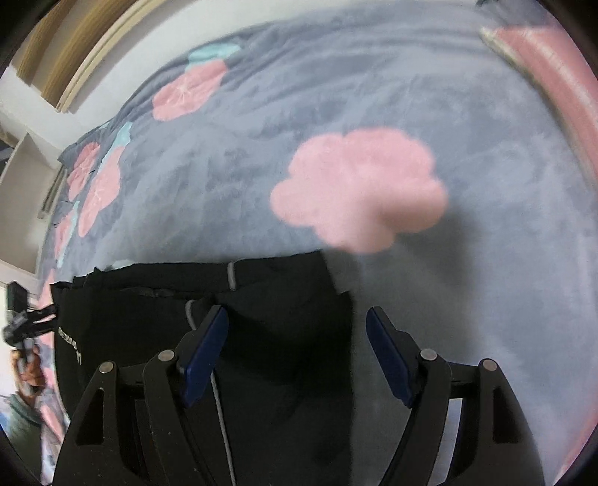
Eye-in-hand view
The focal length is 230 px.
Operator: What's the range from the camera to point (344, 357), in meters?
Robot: 0.147 meters
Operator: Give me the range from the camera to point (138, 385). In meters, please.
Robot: 0.053 meters
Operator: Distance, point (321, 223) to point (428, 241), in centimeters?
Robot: 8.9 centimeters
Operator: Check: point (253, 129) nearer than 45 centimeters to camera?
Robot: yes
